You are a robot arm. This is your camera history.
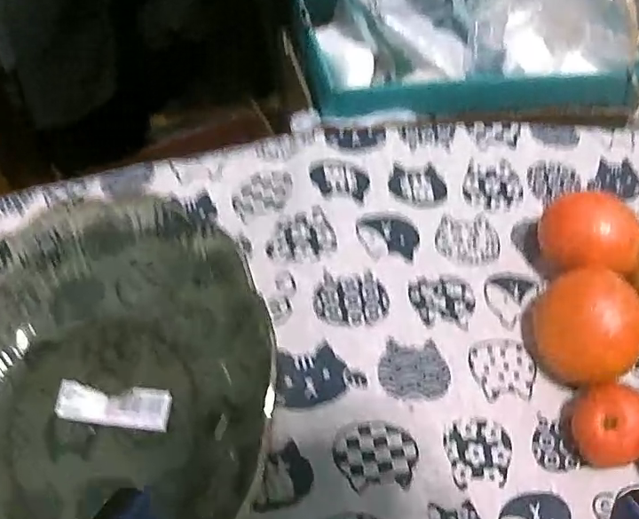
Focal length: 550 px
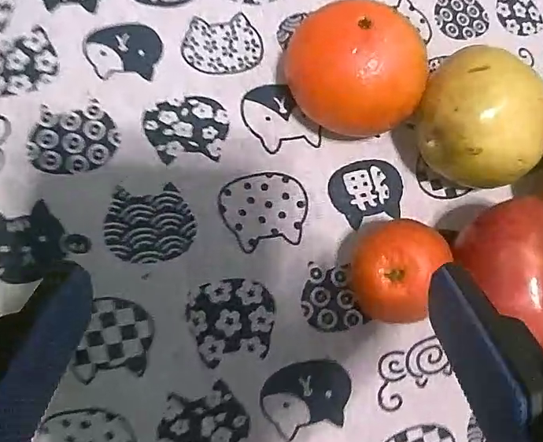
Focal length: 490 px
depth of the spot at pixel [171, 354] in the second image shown 18.8 cm, roughly.
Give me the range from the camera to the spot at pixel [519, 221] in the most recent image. It's about 17.8 cm away.
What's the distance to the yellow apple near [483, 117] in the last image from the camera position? I'd estimate 18.9 cm.
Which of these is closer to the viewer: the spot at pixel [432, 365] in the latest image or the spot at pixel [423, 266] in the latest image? The spot at pixel [423, 266] in the latest image is nearer.
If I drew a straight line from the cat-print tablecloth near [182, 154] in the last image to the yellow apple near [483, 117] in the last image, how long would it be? About 13.4 cm apart.
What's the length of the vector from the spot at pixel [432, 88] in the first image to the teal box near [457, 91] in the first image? Estimated: 2.4 cm.
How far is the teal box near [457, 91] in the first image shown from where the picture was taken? The camera is 46.5 cm from the teal box near [457, 91] in the first image shown.
